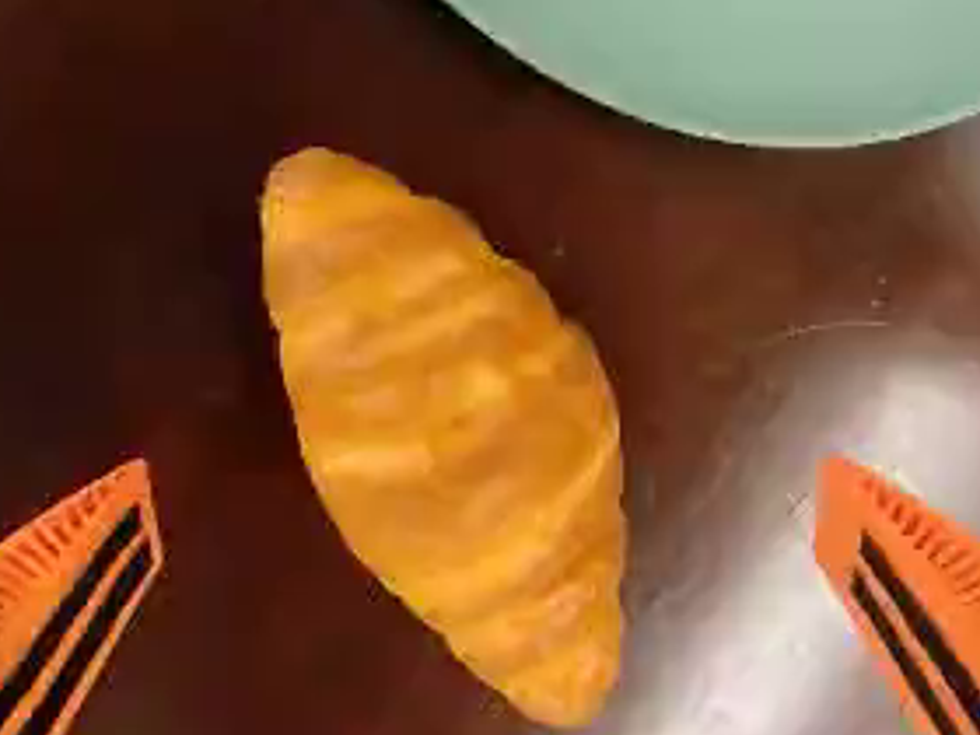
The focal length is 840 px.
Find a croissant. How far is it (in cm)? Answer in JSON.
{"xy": [456, 407], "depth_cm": 16.4}
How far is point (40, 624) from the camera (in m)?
0.133
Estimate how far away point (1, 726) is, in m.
0.123
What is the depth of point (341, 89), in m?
0.198
